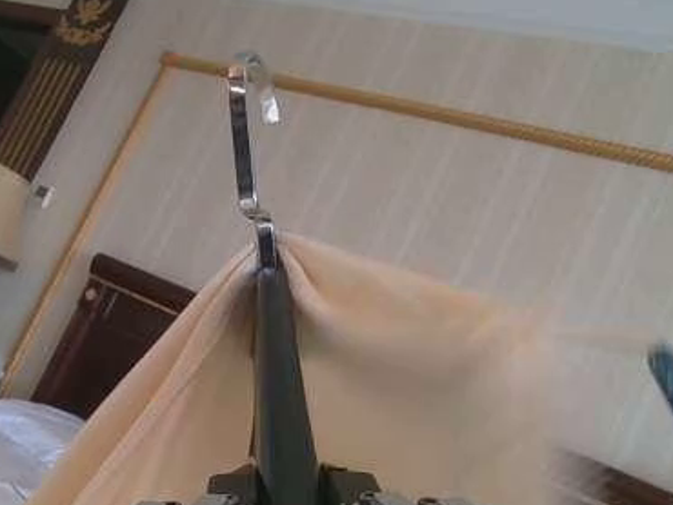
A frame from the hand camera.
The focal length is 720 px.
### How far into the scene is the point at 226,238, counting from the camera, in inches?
91.6 inches

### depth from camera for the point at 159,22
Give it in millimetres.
2843 millimetres

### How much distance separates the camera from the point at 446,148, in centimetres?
219.3 centimetres

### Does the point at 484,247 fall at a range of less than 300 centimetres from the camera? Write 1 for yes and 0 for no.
1

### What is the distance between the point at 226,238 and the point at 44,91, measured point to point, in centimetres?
120.2 centimetres

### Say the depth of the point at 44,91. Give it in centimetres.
291.2 centimetres

